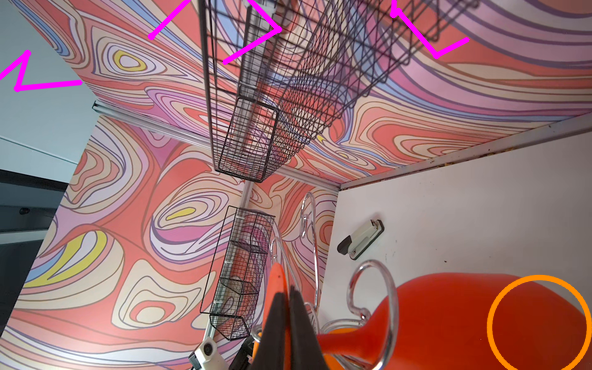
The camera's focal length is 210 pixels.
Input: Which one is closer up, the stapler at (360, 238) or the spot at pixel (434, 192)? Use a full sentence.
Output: In the depth comparison of the stapler at (360, 238) and the spot at pixel (434, 192), the closer one is the spot at pixel (434, 192).
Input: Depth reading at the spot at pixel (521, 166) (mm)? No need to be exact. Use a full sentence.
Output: The distance from the camera to the spot at pixel (521, 166) comes out to 330 millimetres.
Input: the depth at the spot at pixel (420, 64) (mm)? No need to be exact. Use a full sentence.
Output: The spot at pixel (420, 64) appears at a camera distance of 302 millimetres.
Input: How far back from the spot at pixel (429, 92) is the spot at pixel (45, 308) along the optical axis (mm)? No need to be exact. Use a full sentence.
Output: Along the optical axis, the spot at pixel (45, 308) lies beyond the spot at pixel (429, 92) by 282 millimetres.
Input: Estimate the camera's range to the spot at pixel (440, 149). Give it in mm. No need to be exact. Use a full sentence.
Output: In camera coordinates, the spot at pixel (440, 149) has a depth of 468 millimetres.
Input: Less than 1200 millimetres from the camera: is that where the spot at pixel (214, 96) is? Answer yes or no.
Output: yes
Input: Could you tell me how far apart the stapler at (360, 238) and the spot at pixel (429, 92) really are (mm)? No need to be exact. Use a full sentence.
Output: distance from the stapler at (360, 238) to the spot at pixel (429, 92) is roughly 390 millimetres
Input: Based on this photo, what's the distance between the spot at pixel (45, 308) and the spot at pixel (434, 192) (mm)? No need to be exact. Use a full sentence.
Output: The real-world distance between the spot at pixel (45, 308) and the spot at pixel (434, 192) is approximately 1120 millimetres.
